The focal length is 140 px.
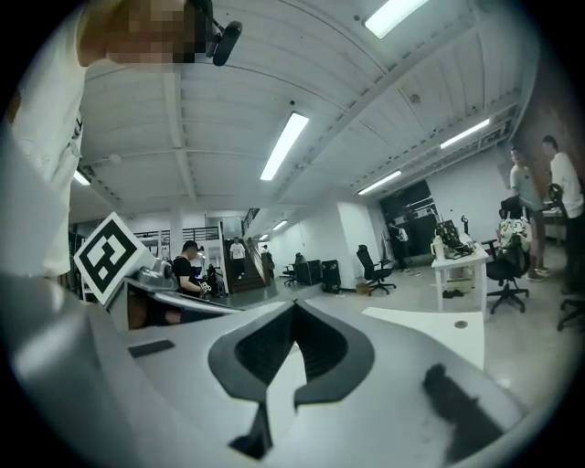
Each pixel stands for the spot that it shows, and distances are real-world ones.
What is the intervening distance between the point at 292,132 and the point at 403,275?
4.297 meters

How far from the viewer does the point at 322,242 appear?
4.202 m

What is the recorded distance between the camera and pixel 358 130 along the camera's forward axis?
191.5 centimetres

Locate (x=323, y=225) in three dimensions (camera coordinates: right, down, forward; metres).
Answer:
(0.829, -0.299, 4.143)

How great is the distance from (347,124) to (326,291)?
4.000m

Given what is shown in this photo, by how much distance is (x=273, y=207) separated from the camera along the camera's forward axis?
4.002 metres

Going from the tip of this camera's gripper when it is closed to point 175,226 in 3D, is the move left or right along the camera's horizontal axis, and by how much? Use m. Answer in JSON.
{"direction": "left", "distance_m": 2.848}

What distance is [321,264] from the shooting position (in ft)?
13.967

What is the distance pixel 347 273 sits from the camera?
11.269ft

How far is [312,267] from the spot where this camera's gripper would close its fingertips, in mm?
4210

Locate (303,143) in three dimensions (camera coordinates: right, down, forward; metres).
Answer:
(0.137, -1.580, 2.105)

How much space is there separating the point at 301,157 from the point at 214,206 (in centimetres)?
236.8

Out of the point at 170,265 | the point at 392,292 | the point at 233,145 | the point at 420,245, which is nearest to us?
the point at 170,265

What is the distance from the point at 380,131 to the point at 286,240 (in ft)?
15.121

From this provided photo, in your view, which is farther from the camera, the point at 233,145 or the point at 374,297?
the point at 374,297

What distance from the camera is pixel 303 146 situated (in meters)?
2.191

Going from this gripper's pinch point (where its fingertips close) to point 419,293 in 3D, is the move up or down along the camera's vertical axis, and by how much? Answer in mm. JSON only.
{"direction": "down", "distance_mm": 1069}

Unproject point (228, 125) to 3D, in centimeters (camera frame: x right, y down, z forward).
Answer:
(-91.5, -149.9, 148.3)

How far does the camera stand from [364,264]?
10.085ft

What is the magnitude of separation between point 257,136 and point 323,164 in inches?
59.83

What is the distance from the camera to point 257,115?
4.745ft

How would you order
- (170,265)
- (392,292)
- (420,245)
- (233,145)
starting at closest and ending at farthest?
(170,265)
(233,145)
(392,292)
(420,245)

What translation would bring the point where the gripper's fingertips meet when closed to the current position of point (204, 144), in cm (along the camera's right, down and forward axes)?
(-139.0, -143.1, 154.6)

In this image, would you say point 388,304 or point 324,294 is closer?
point 388,304

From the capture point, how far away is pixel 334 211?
12.409 feet

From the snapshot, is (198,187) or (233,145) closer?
(233,145)

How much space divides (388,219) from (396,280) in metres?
2.276
